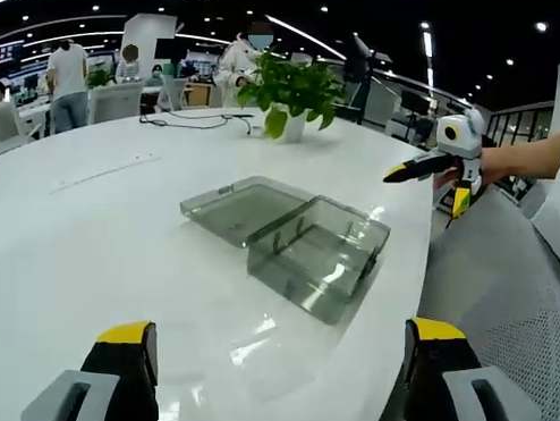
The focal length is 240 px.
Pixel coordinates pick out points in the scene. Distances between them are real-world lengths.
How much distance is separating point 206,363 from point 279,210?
22.3cm

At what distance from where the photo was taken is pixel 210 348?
168 mm

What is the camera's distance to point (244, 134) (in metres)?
0.79

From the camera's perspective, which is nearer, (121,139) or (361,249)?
(361,249)

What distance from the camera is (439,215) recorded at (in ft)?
7.64

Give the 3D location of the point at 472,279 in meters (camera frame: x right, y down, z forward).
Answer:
(0.248, 0.086, 0.224)

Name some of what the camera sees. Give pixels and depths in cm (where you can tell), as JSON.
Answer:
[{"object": "open plastic box", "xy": [289, 238], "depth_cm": 31.1}, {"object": "white worktop", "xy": [58, 243]}]

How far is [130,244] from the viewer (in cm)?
25.0

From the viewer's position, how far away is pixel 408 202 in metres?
0.54

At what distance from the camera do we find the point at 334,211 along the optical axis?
0.34 metres

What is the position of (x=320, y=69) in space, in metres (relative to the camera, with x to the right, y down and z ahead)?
(0.128, -0.450, 0.662)

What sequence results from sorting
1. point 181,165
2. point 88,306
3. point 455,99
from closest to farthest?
point 88,306 < point 181,165 < point 455,99

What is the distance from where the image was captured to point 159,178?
409 mm

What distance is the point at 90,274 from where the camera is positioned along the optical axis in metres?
0.19

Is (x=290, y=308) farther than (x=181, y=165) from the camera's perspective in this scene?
No

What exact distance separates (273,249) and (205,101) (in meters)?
4.80

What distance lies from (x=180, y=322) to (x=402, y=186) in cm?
66.4

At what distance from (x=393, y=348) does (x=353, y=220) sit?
0.607 feet
